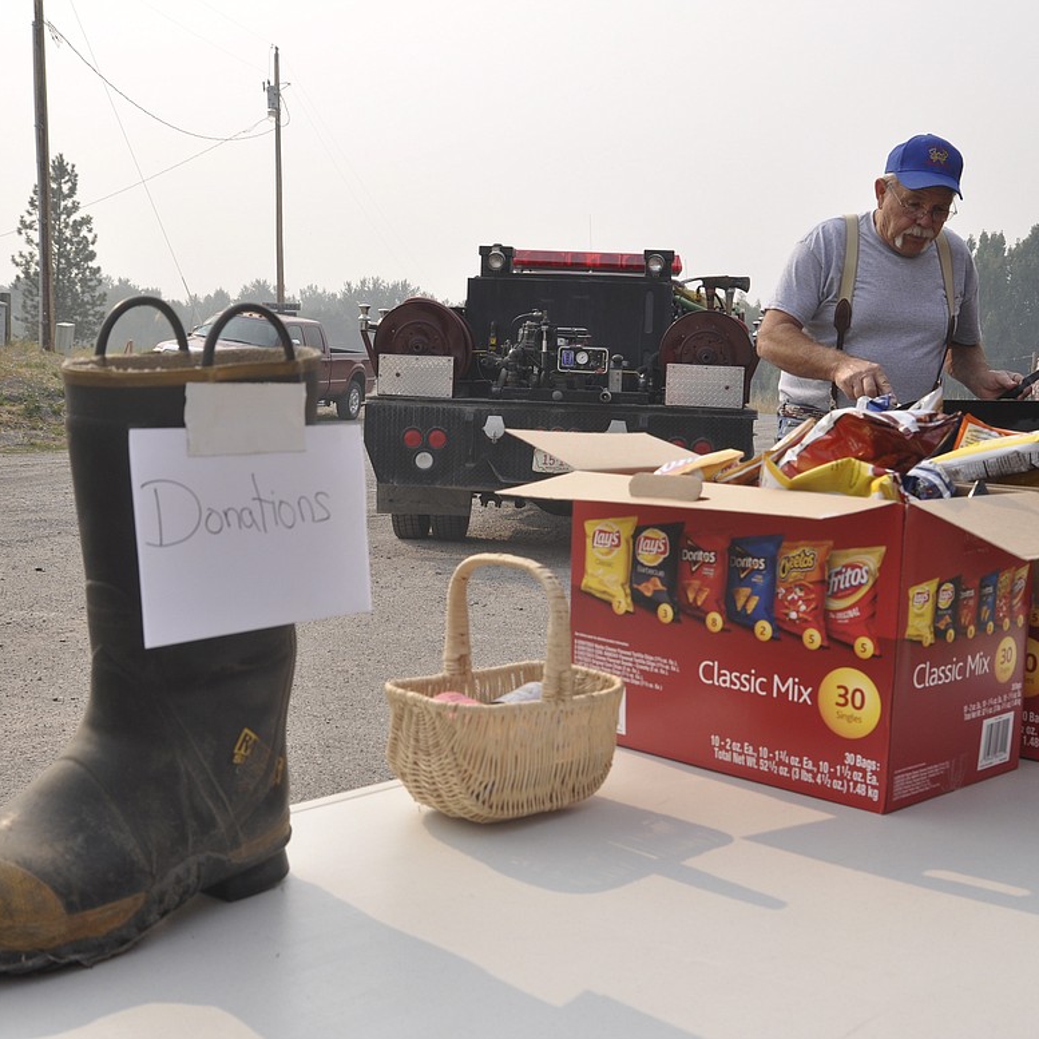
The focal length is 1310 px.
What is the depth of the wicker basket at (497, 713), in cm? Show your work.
Opposite edges: (502, 553), (502, 823)
True size: about 26.3 cm
Size in pixels = 823 - 553 = 270 px
Depth = focal length * true size / size in pixels = 1310 * 26.3 / 270 = 127.6 cm
